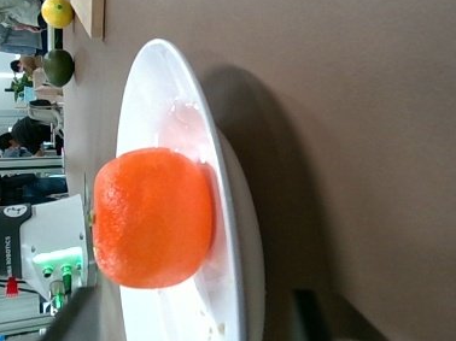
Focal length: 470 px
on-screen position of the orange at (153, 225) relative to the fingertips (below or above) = above
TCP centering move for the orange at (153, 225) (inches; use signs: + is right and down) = (-1, -1)
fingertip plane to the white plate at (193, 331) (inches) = 3
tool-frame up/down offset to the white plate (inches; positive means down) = 2
